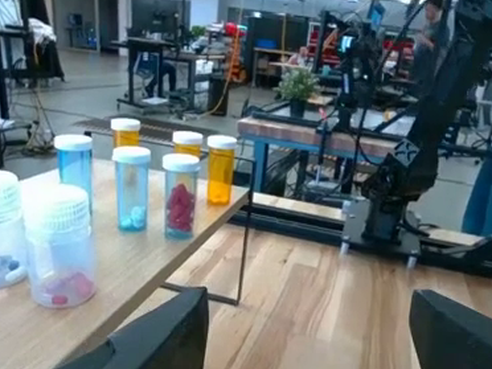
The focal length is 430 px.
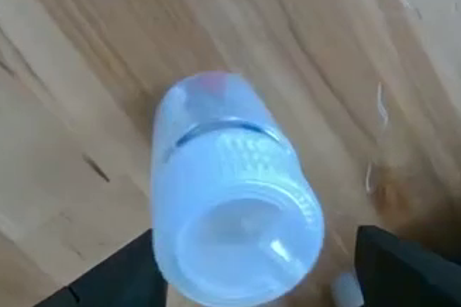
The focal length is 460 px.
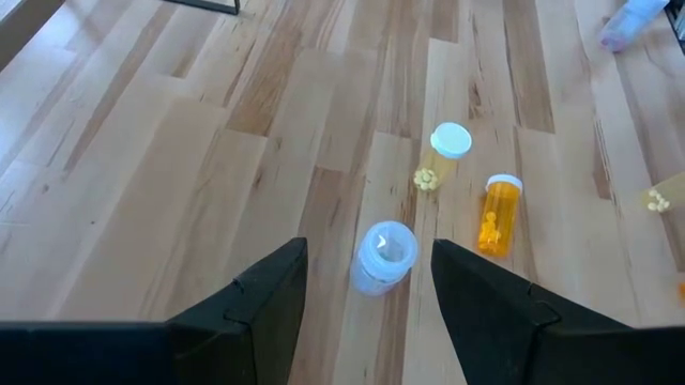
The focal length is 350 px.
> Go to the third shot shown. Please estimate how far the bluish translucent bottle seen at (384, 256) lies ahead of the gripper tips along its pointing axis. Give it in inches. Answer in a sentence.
The approach-axis offset between the TCP and the bluish translucent bottle seen at (384, 256) is 3.2 inches.
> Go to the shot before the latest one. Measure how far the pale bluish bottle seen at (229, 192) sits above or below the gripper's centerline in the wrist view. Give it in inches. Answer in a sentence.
On the wrist cam picture, the pale bluish bottle seen at (229, 192) is away from where the fingers aim, vertically, by 0.9 inches up.
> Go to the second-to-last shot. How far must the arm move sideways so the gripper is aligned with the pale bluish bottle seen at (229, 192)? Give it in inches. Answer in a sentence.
Measured sideways from the fingers, the position of the pale bluish bottle seen at (229, 192) is 0.4 inches left.
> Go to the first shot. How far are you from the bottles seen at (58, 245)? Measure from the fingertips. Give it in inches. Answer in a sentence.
The bottles seen at (58, 245) are located 7.0 inches from the end effector's fingertips.
